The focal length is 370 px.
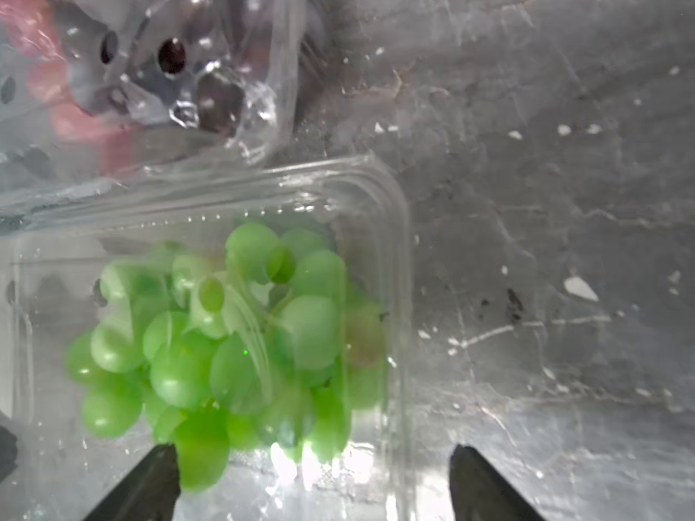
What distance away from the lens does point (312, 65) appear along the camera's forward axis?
154mm

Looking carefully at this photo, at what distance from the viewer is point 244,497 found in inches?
6.88

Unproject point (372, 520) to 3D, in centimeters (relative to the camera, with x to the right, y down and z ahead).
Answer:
(0.9, 9.7, 15.0)

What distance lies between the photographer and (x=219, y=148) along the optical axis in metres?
0.098

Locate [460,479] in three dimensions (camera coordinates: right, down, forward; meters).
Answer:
(0.028, 0.051, 0.095)

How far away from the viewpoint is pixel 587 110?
0.119 m

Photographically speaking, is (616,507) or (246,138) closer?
(246,138)

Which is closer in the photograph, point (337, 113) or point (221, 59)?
point (221, 59)

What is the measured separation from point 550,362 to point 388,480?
7.3 centimetres

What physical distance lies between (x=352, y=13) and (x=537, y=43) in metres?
0.070

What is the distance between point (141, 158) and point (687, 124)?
15.6cm

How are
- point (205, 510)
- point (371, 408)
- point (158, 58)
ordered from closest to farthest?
point (158, 58), point (371, 408), point (205, 510)

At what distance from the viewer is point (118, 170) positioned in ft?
0.361

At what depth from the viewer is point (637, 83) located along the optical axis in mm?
114

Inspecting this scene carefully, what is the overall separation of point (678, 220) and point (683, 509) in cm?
7.6

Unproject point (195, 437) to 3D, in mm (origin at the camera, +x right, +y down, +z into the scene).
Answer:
(-51, 55, 120)

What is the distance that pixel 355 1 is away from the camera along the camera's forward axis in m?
0.146

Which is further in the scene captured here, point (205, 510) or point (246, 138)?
point (205, 510)

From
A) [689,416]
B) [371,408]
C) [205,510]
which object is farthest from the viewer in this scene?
[205,510]

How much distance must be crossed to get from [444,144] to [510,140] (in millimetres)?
21

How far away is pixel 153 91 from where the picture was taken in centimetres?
8.6

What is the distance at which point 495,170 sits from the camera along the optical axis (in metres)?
0.129

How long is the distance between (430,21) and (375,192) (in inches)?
2.38
